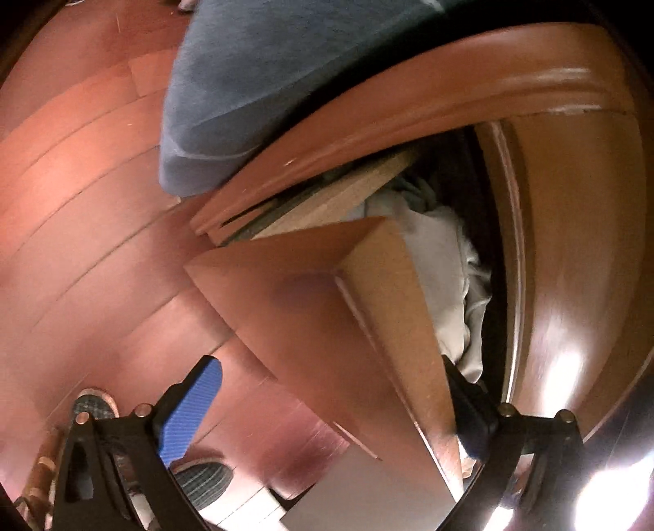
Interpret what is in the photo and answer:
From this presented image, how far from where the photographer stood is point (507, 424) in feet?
0.18

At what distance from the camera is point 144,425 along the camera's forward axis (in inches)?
2.16

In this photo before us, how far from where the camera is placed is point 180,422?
0.07m

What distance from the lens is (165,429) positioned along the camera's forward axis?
0.06m

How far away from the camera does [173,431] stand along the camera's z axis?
62 mm

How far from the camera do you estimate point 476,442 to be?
61 millimetres

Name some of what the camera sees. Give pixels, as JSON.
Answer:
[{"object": "red-brown plank floor", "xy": [82, 196]}]
